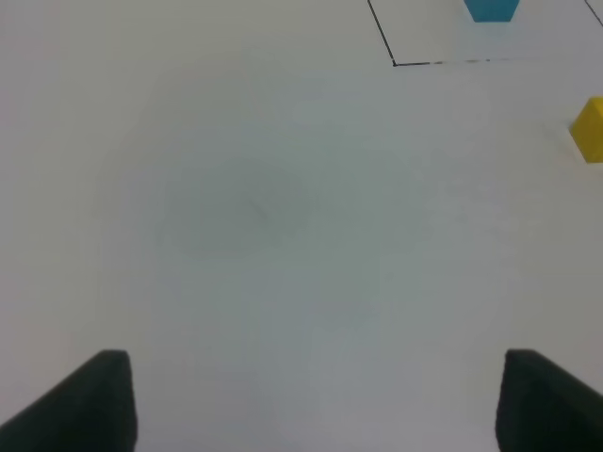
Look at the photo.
The gap between the jaw tips and the yellow block at <587, 129> is about 42.8 cm.
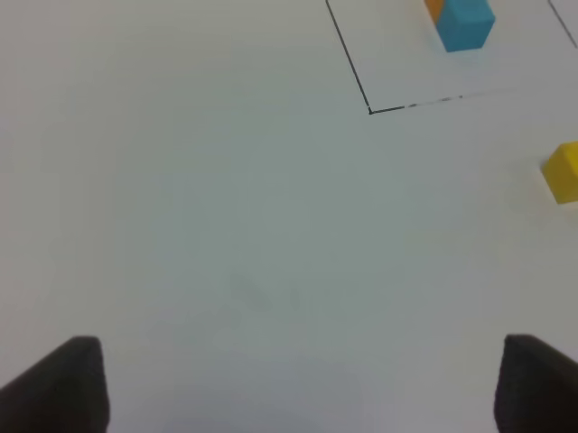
The gap between the jaw tips and the yellow block at <561, 169> is about 41.4 cm.
